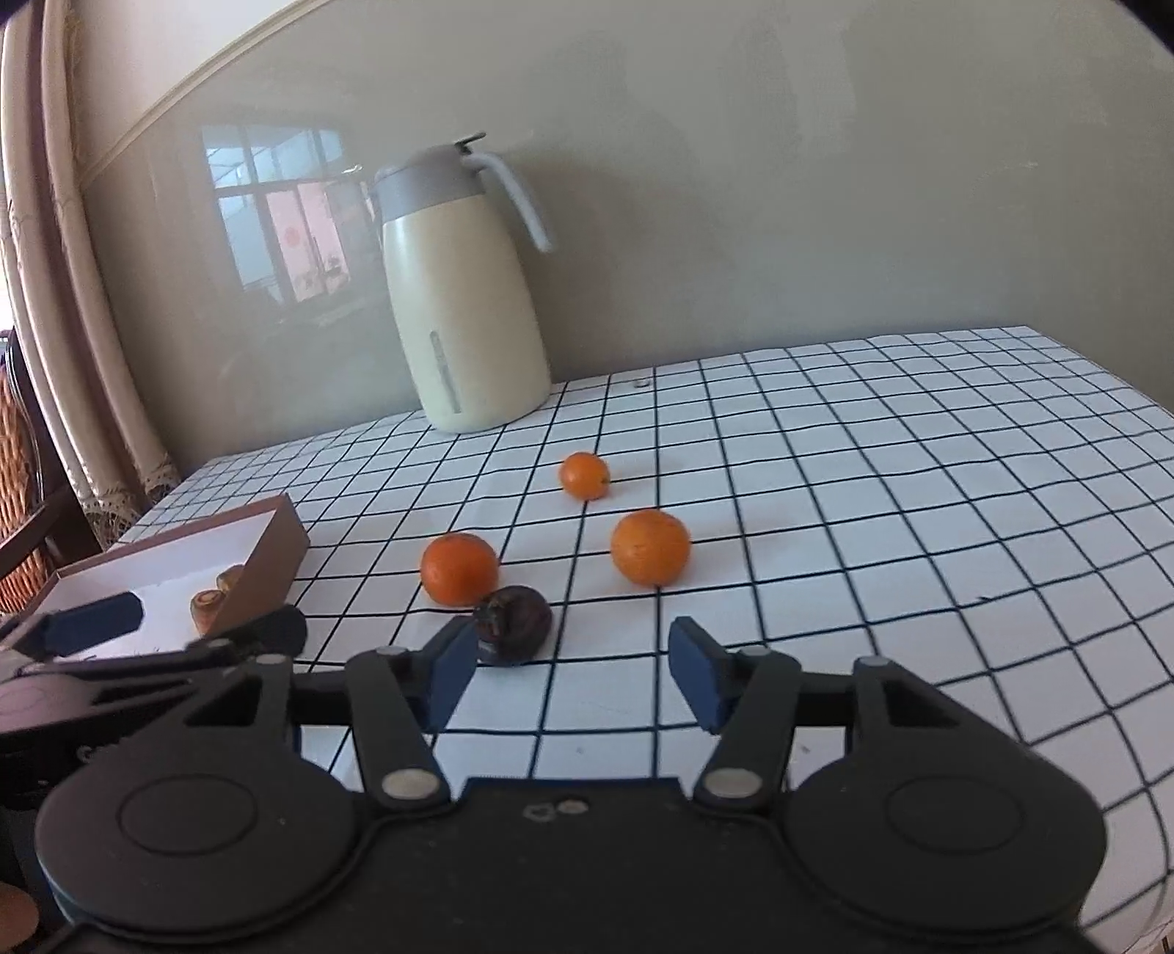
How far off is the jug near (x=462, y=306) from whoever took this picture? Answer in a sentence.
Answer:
The depth at the jug near (x=462, y=306) is 45.1 cm.
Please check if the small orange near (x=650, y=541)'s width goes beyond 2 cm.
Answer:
Yes.
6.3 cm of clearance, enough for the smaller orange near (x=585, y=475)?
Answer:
Yes.
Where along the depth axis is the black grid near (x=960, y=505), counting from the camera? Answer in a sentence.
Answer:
The black grid near (x=960, y=505) lies at roughly 25.5 cm from the camera.
